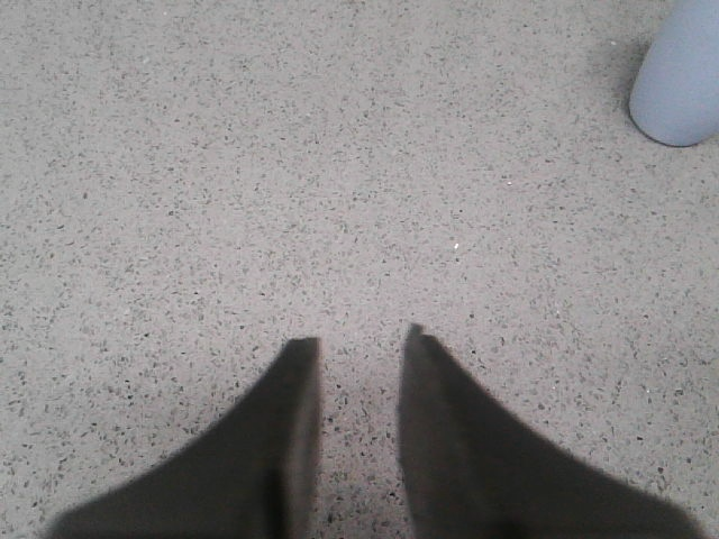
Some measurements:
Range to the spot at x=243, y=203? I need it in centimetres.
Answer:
31.4
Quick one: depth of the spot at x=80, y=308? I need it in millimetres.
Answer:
279
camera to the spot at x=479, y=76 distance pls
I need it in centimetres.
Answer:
37.3
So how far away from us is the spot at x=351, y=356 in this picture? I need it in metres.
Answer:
0.278
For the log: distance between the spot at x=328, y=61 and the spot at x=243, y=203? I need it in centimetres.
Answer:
12.3
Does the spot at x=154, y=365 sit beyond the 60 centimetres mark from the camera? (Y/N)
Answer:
N
